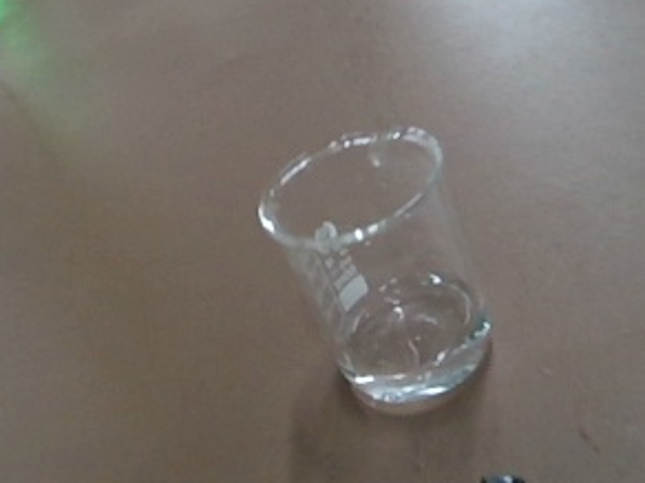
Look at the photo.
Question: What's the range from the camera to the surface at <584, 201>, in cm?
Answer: The depth is 27.4 centimeters.

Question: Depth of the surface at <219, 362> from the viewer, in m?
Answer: It's roughly 0.274 meters from the lens.

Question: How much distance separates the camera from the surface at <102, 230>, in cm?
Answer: 37.2 centimeters.

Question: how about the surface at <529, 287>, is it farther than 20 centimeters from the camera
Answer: Yes

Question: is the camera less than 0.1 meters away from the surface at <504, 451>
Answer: No

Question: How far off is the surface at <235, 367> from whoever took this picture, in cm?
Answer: I'd say 26.9 centimeters.

